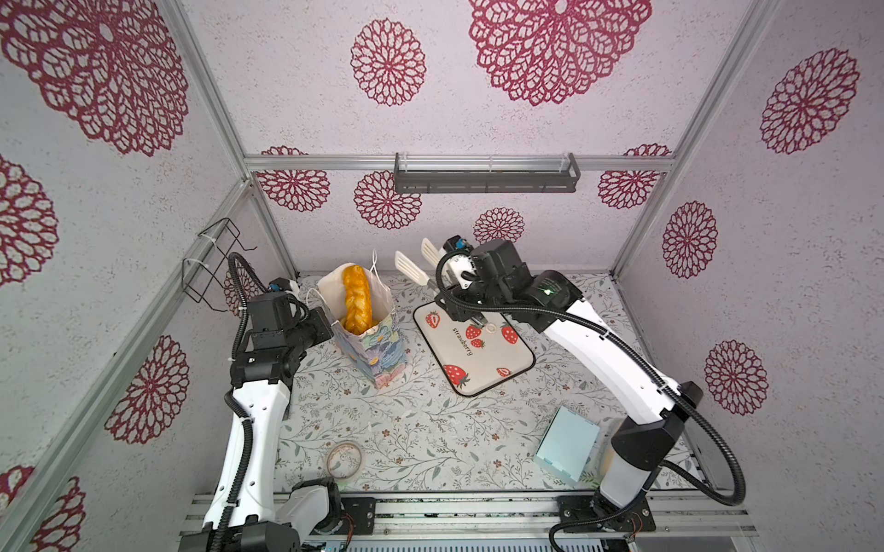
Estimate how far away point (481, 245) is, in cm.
54.6
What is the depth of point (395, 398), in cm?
94.1
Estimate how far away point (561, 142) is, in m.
0.92
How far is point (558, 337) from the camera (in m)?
0.49
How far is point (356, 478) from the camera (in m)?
0.81
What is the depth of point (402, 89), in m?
0.82
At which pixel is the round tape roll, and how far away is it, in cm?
(344, 460), 83.6 cm
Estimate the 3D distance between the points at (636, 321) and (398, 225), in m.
0.87
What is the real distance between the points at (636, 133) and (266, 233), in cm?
111.9
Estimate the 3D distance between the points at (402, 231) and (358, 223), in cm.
14.6
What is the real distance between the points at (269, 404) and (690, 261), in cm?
105.4
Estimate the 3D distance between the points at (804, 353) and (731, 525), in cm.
40.8
